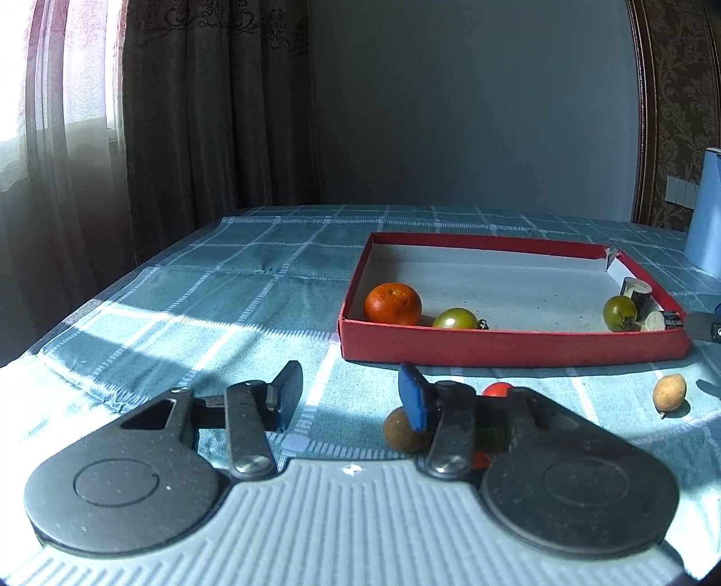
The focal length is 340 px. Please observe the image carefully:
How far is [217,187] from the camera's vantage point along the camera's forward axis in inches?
32.79

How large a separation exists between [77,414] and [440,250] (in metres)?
0.39

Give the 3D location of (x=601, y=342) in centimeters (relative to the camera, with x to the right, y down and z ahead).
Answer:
(17.6, 3.9, 18.7)

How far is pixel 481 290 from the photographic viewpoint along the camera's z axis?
0.32 metres

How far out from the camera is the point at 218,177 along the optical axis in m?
0.83

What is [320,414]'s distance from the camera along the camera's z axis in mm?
188

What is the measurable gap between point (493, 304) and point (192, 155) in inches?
32.28

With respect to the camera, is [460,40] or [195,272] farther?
[460,40]

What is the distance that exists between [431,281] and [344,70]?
45.70 inches

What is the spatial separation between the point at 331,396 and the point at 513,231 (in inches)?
16.82

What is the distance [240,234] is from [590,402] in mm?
520

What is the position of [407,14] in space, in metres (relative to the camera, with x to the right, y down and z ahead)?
(0.205, -1.021, 0.943)

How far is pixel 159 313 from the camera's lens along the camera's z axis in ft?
0.98

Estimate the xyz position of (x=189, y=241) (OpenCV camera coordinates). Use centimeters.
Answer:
(-27.3, -7.5, 51.6)

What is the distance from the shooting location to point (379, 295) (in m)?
0.25

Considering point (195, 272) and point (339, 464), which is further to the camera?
point (195, 272)

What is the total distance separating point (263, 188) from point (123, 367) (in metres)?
0.87

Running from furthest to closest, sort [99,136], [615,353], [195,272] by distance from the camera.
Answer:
[99,136] > [195,272] > [615,353]

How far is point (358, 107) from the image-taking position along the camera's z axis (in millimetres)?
1176

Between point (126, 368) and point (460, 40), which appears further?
point (460, 40)

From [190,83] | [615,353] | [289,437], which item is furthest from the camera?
[190,83]

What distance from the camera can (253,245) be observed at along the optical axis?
1.522 feet

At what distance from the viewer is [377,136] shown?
1.20 meters
